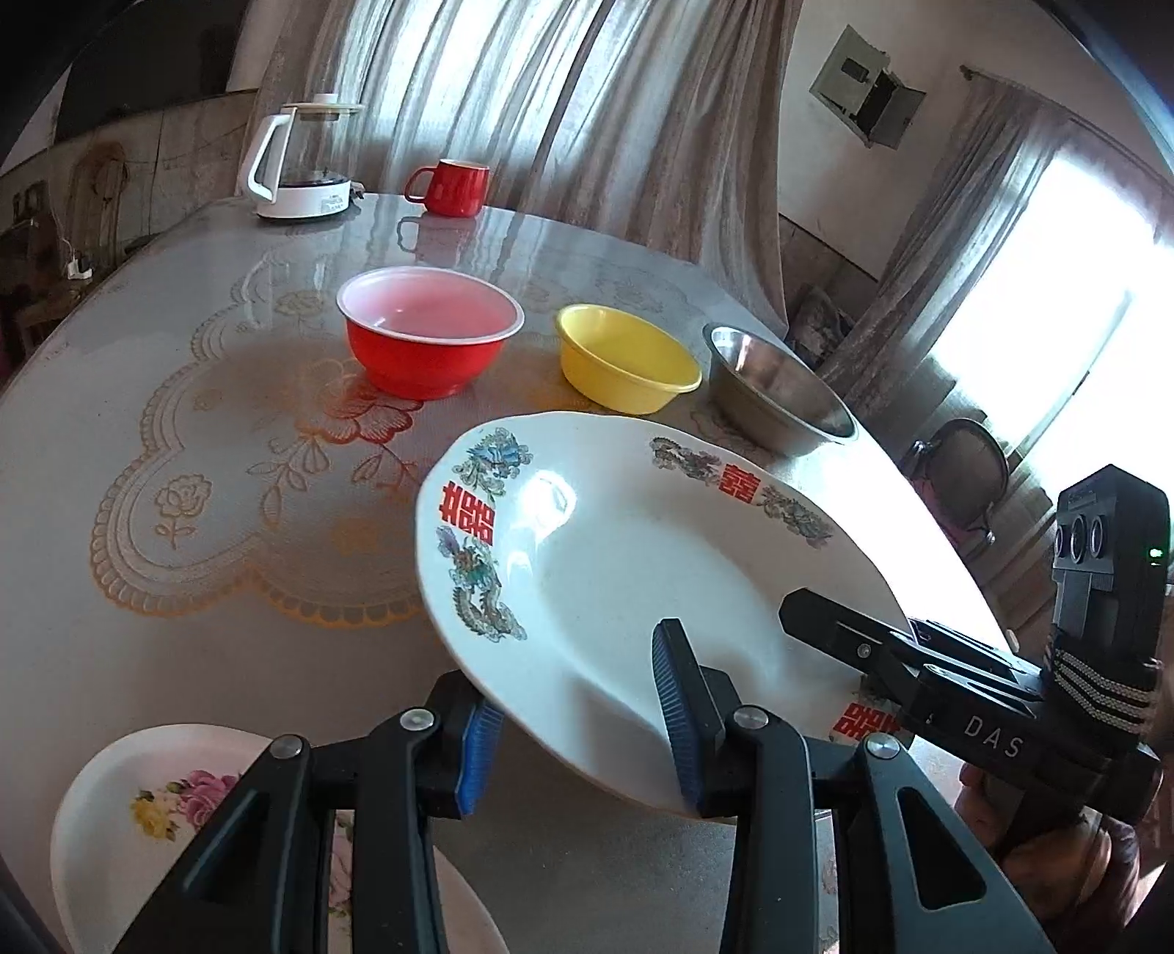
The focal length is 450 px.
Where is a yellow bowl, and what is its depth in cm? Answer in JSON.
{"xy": [609, 346], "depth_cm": 34.3}
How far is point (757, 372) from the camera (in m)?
0.392
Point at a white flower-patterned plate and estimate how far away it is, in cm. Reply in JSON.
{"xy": [564, 531], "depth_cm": 16.7}
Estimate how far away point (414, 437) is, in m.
0.225
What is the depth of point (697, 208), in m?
1.394
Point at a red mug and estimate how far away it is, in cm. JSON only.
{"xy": [458, 187], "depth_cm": 49.4}
